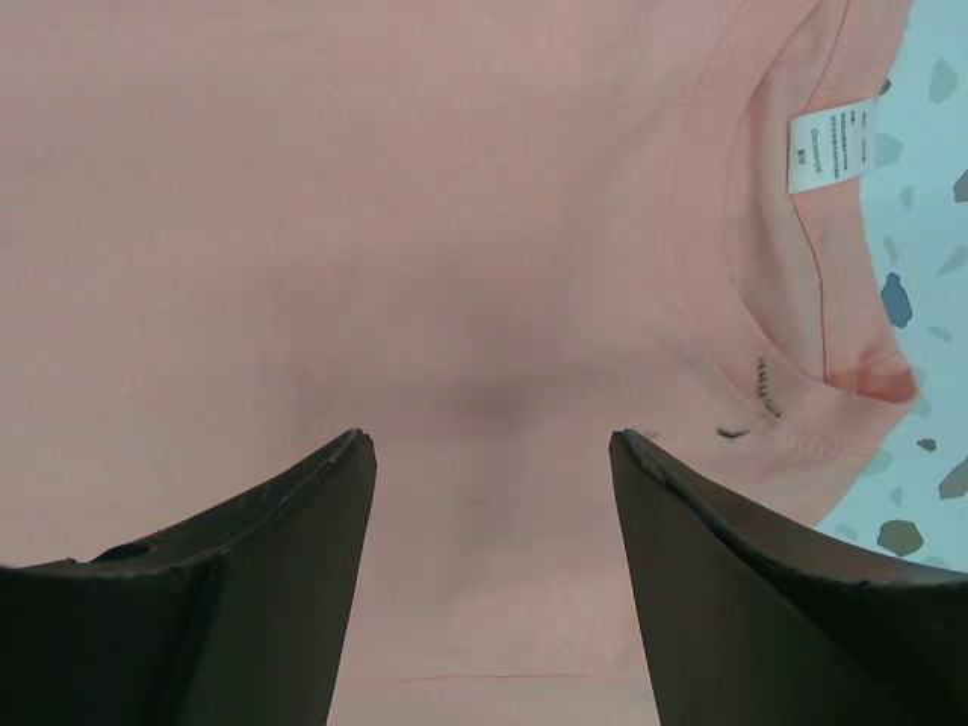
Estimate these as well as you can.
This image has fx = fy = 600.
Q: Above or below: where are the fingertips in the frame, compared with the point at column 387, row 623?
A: above
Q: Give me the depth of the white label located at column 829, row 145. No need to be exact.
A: 21 cm
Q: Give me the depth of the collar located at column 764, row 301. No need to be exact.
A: 22 cm
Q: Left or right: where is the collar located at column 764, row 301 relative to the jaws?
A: right
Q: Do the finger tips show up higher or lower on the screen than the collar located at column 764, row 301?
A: lower
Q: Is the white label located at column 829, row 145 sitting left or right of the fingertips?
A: right
